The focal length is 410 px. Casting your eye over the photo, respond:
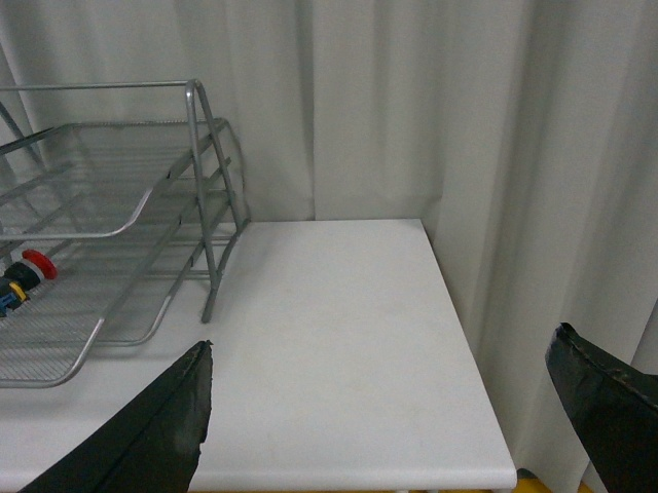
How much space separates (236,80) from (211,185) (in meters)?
0.160

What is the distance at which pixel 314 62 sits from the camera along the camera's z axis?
58.4cm

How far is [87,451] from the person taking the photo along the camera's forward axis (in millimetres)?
66

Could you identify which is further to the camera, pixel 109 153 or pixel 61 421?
pixel 109 153

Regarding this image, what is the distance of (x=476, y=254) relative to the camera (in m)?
0.665

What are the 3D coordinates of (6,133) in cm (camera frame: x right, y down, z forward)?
(-47.6, -17.5, 59.7)

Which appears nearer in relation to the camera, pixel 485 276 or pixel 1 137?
pixel 1 137

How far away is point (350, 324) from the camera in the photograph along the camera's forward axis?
0.508 m

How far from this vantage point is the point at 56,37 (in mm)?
581

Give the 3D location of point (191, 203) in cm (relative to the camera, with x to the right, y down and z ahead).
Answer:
(-16.9, -5.9, 50.3)

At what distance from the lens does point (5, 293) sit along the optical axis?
39.3 cm

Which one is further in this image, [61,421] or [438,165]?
[438,165]

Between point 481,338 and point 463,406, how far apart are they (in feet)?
1.703

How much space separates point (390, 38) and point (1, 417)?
64.8 cm

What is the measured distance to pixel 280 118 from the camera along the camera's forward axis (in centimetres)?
63.1

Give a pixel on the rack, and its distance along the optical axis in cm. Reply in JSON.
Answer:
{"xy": [153, 195], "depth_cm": 39.2}

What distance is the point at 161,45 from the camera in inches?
22.88
